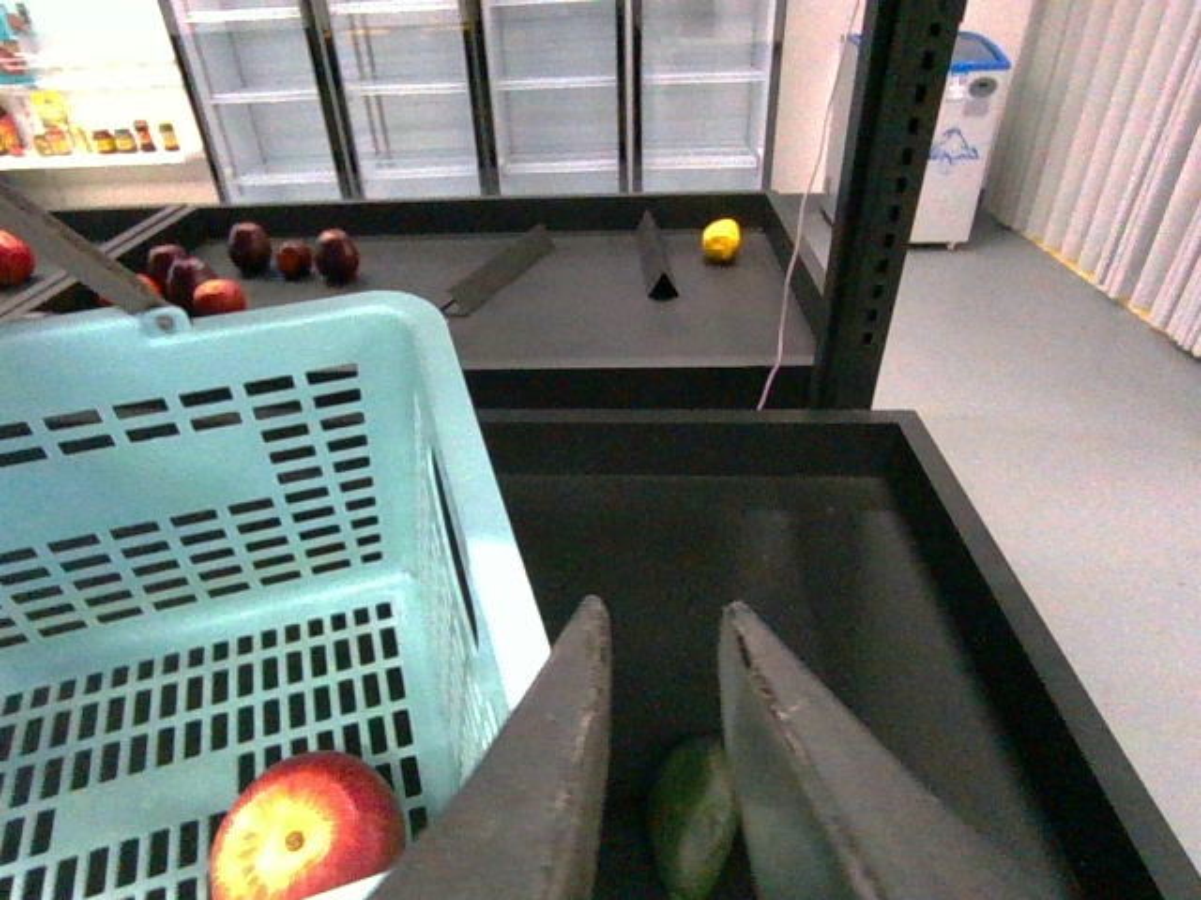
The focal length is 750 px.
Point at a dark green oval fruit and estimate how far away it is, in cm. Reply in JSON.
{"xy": [695, 816], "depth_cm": 45.7}
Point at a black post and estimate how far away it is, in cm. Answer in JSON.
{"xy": [901, 188], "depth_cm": 69.5}
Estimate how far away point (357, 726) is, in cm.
41.9
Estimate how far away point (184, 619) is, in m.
0.449
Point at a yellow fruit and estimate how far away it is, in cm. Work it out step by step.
Position in the image: (723, 237)
Opposite edges: (721, 218), (721, 265)
Apparent size = 265 - 218 = 47 px
Real size ~ 8.4 cm
Depth = focal length * real size / apparent size = 750 * 8.4 / 47 = 134.0 cm
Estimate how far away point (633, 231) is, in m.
1.499
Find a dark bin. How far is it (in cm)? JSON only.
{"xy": [939, 565], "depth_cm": 67.2}
